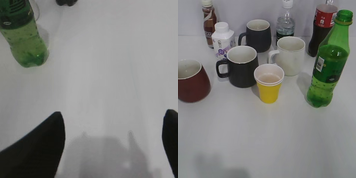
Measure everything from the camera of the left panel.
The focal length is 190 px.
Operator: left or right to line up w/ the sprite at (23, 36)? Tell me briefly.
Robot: For alignment with the sprite at (23, 36), the direction of travel is left.
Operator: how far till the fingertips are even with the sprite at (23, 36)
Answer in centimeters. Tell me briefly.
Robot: The approach-axis offset between the TCP and the sprite at (23, 36) is 21.3 cm.
